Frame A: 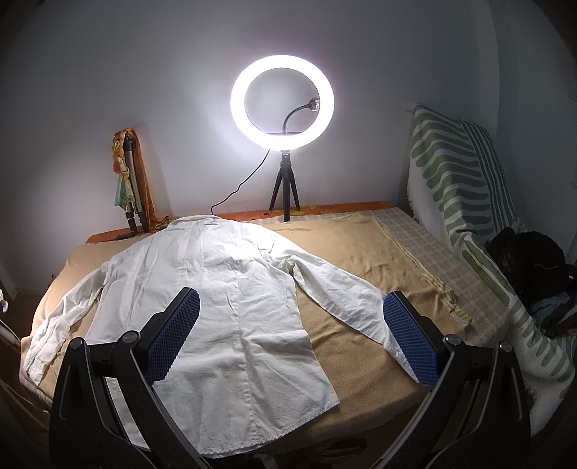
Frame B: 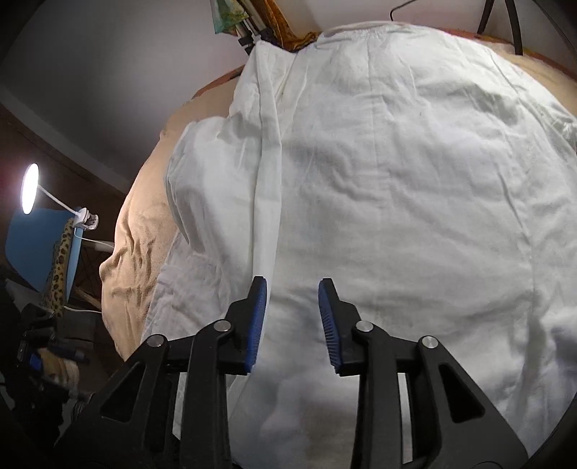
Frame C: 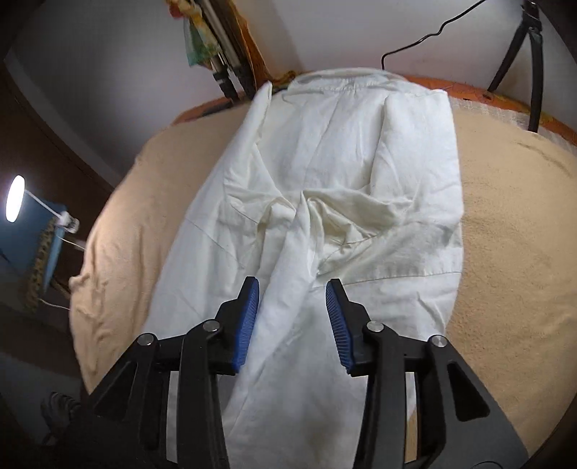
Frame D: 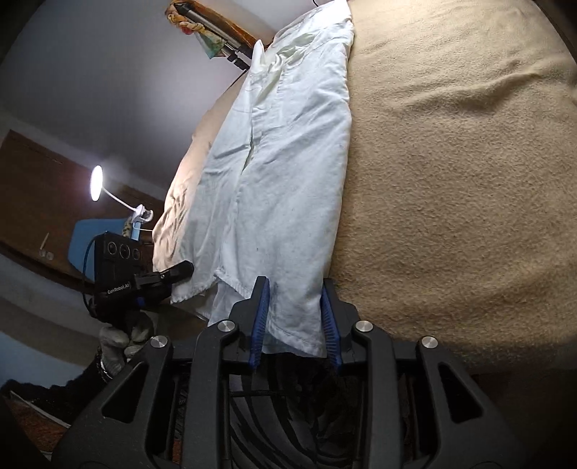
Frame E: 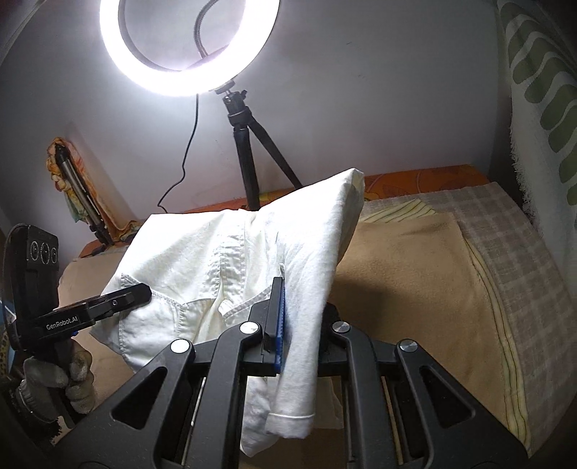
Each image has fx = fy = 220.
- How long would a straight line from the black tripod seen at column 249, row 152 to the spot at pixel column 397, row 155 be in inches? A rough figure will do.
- 10 inches
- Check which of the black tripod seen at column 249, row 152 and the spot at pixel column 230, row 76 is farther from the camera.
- The black tripod seen at column 249, row 152
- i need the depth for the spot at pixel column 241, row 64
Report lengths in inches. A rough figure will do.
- 7 inches
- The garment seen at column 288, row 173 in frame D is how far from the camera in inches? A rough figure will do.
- 6 inches
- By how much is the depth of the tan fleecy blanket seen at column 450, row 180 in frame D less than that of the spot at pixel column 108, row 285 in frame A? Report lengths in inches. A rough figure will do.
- 11 inches
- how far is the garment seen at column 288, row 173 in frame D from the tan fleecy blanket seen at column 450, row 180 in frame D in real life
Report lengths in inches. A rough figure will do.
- 4 inches
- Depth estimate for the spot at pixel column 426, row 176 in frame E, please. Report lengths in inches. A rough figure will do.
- 13 inches
